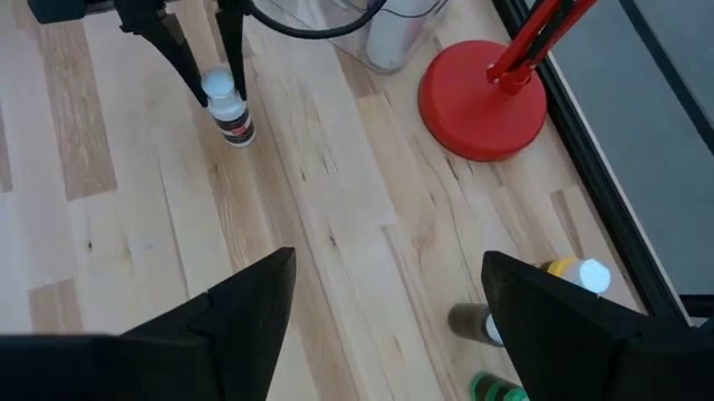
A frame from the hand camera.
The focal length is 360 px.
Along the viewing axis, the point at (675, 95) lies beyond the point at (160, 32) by 131.9 centimetres.
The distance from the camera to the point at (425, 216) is 39.2 centimetres.
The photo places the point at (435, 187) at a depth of 40.1 centimetres.
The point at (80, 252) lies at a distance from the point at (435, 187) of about 36.1 centimetres.
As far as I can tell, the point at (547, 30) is 29.9 centimetres from the camera.
